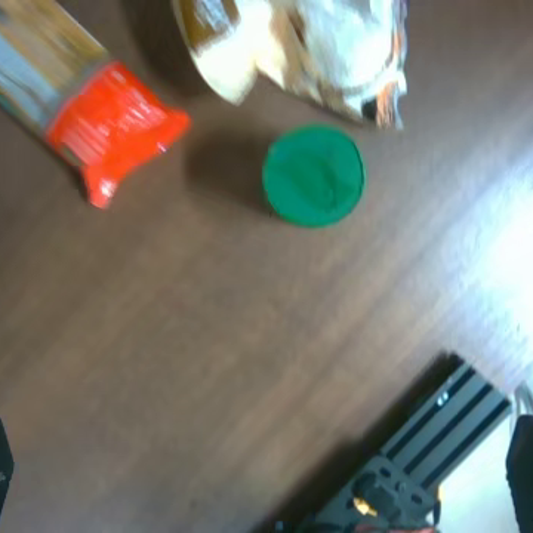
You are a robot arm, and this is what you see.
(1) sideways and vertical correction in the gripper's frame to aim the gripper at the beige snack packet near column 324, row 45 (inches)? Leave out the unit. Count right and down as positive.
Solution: (+1.6, -2.8)
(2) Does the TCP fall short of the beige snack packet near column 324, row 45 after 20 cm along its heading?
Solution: yes
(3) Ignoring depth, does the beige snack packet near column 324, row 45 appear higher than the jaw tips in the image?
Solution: yes
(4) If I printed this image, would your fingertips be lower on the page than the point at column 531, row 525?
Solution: no
